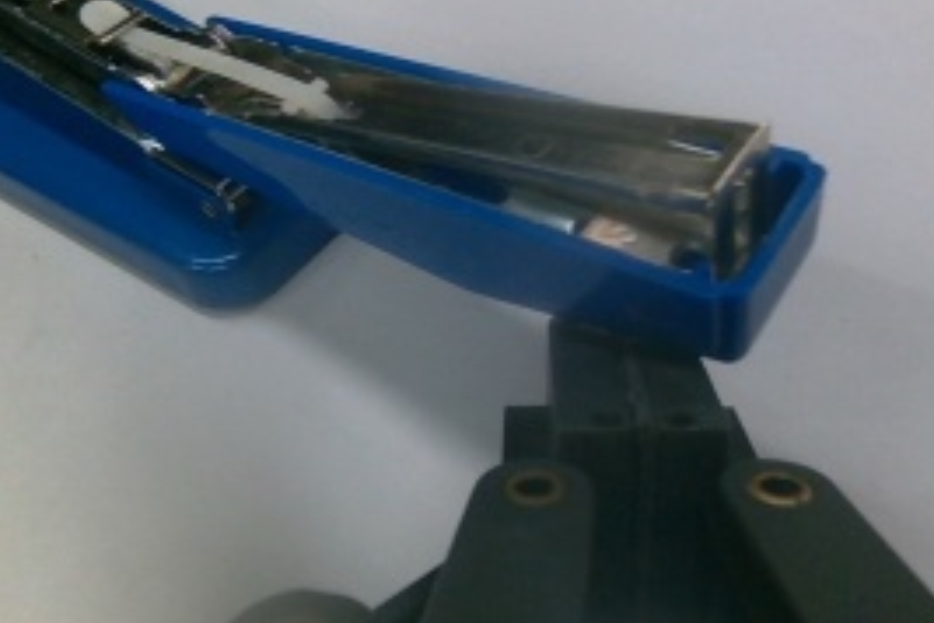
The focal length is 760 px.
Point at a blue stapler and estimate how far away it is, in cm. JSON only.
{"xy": [218, 141], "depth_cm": 11.8}
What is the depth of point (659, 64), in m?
0.177
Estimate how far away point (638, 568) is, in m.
0.076
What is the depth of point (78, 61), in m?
0.135
